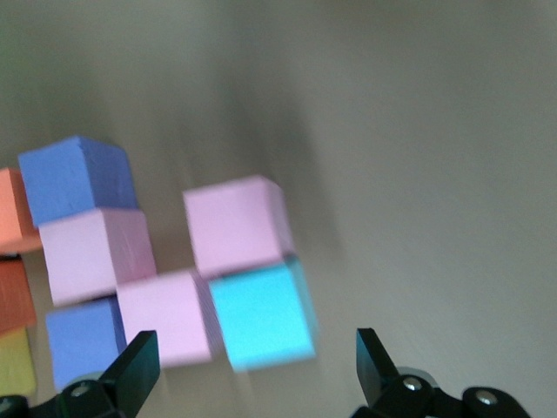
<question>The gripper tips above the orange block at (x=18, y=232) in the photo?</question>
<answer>No</answer>
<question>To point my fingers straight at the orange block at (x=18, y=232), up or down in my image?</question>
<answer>Up</answer>
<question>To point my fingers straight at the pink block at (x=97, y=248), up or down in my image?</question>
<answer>Up</answer>
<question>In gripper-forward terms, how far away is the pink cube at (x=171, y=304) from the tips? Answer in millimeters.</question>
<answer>About 83mm</answer>
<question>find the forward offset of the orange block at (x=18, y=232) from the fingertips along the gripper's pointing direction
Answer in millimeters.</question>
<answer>About 114mm</answer>
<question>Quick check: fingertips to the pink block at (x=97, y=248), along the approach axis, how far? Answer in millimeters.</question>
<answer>About 103mm</answer>
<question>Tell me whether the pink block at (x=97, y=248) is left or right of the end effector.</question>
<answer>Left</answer>
